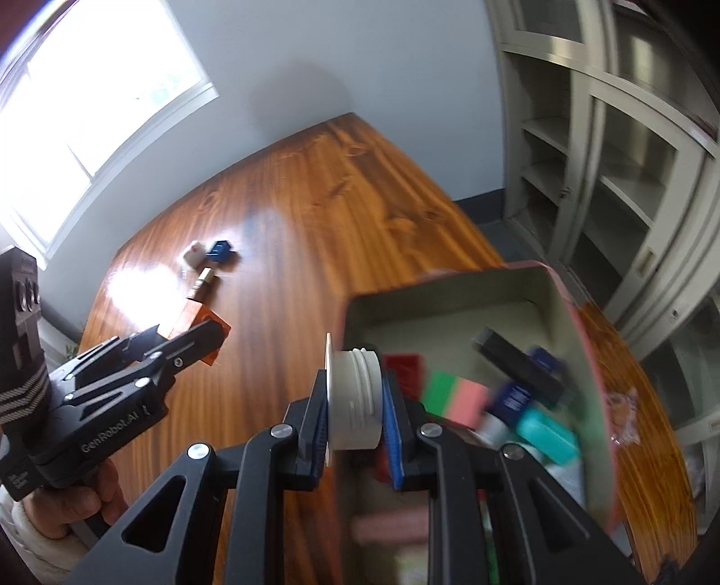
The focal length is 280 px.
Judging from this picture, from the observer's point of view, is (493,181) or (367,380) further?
(493,181)

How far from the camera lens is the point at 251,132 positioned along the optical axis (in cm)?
69.7

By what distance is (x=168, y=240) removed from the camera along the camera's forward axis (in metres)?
0.568

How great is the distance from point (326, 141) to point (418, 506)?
27.11 inches

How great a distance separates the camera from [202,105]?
58.5cm

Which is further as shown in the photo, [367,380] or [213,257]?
[213,257]

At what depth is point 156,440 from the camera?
26.7 cm

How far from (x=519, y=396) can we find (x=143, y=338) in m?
0.272

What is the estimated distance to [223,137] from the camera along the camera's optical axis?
2.237 feet

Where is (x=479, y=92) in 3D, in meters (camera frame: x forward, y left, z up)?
(0.707, -0.455, 0.788)

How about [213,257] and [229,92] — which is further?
[229,92]

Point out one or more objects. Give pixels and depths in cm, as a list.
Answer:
- pink box [581, 333]: 14.6 cm
- white lid [353, 398]: 10.5 cm
- block [196, 318]: 15.5 cm

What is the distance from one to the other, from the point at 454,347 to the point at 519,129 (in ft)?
3.723

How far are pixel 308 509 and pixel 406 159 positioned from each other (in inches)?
19.87

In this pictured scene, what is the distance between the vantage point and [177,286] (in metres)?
0.428

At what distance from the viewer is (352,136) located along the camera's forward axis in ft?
1.793

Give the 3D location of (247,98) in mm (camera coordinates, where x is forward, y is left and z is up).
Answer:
(606, 320, 624)

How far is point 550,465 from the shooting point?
0.440 ft
